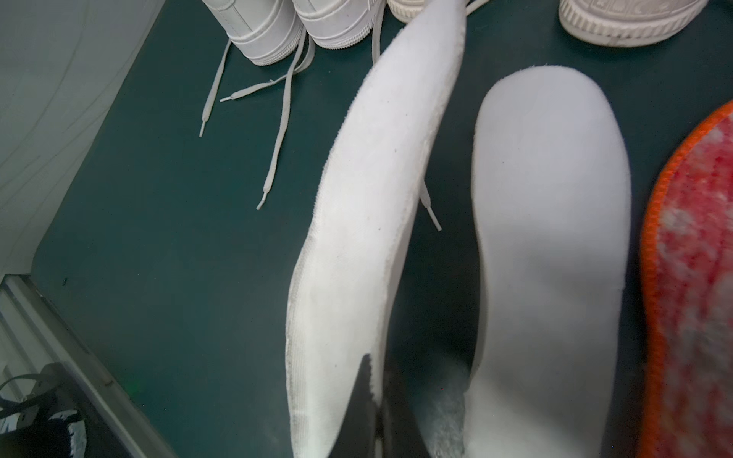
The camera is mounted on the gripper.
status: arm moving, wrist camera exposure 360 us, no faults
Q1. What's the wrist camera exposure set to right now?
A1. The wrist camera exposure is 360 us.

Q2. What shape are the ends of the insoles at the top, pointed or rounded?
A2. They're rounded.

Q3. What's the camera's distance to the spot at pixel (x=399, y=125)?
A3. 10.3cm from the camera.

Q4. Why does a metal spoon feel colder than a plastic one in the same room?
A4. Metal conducts heat away from your hand faster than plastic does.

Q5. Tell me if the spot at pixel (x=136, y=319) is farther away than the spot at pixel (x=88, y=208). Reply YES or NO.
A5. NO

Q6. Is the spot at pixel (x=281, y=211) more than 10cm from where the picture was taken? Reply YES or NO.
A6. YES

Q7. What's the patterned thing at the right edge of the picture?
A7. an insole with bright edging

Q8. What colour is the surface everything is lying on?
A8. It's a dark green.

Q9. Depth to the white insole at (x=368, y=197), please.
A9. Roughly 10.8cm.

